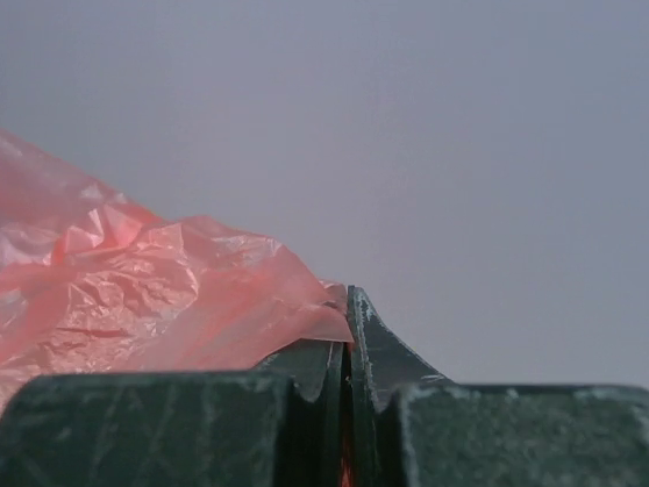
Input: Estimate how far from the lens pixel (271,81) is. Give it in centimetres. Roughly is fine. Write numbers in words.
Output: thirty-seven centimetres
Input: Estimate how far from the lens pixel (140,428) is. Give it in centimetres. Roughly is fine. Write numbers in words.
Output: three centimetres
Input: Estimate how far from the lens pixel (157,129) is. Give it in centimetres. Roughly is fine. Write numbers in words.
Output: forty-three centimetres
